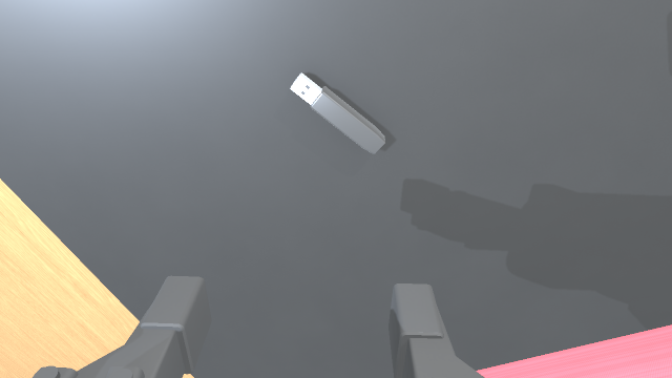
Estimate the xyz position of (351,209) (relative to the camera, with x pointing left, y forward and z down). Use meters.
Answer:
(-0.008, 0.229, 0.011)

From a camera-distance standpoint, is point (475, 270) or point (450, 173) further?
point (475, 270)

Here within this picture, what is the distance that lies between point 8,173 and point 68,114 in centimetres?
5.7

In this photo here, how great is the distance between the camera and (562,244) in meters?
0.234

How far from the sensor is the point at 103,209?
0.776ft

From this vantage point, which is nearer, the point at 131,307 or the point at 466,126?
the point at 466,126

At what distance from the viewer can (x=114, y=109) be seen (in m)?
0.205

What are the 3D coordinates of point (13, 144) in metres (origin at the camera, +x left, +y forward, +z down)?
(0.170, 0.218, -0.023)

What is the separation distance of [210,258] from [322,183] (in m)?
0.088

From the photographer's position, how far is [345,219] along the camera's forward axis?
9.15 inches

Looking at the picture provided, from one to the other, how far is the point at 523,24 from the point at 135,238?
233 mm

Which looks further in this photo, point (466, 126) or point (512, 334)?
point (512, 334)

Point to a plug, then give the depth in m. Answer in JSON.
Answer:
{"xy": [339, 113], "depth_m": 0.191}

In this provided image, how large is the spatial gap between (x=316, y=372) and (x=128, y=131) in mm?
208

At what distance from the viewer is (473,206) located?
8.82 inches

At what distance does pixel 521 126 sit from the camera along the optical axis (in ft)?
0.656

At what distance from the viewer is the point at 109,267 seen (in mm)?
259

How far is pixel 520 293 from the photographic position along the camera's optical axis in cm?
25.4
